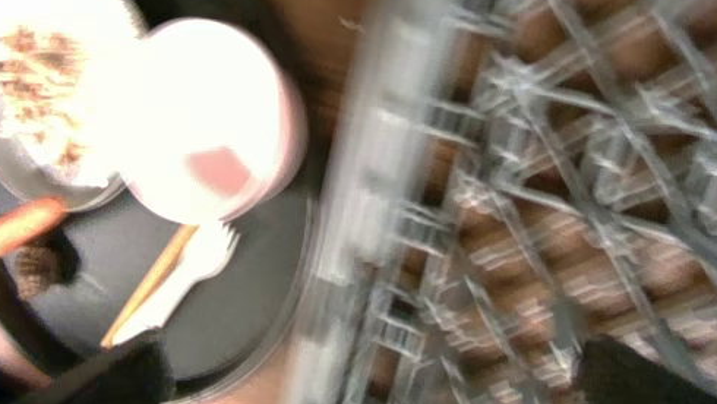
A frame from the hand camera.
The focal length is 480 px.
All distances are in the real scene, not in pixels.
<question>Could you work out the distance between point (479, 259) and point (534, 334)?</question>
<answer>Straight line: 5.5 centimeters.</answer>
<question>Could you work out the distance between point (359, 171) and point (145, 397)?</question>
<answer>Straight line: 13.0 centimeters.</answer>
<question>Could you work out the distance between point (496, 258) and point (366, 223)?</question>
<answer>Straight line: 9.1 centimeters.</answer>
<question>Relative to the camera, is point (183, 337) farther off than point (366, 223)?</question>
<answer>Yes.</answer>
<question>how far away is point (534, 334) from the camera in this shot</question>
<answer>28.3 centimeters from the camera.</answer>
